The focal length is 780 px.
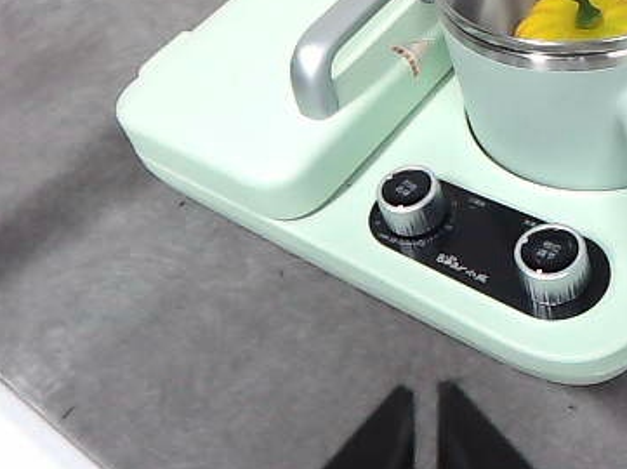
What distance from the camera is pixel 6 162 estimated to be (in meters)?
0.659

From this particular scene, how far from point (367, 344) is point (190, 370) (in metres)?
0.105

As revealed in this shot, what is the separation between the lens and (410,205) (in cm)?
38.9

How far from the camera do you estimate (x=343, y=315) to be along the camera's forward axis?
0.455 meters

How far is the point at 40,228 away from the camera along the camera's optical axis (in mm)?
593

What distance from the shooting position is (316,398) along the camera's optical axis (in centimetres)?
42.5

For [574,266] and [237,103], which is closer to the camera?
[574,266]

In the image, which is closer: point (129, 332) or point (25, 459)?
point (25, 459)

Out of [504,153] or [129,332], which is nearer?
[504,153]

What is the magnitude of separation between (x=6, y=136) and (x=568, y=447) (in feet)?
1.715

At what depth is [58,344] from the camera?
513 millimetres

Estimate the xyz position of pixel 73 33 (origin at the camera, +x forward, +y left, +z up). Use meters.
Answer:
(0.763, 0.219, 0.186)

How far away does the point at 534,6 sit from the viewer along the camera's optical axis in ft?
1.337

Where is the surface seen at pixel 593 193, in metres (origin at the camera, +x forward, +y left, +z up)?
(0.382, -0.141, 0.021)

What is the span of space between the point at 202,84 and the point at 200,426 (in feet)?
0.660

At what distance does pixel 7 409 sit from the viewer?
492mm

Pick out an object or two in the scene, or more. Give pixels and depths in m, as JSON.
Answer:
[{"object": "small steamer", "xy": [591, 105], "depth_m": 0.338}, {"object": "pumpkin", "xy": [591, 16], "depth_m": 0.376}, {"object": "bare grey desk", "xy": [115, 313], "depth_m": 0.514}, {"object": "flat griddle cover", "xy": [254, 96], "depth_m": 0.463}]

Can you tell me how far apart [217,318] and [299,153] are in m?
0.121
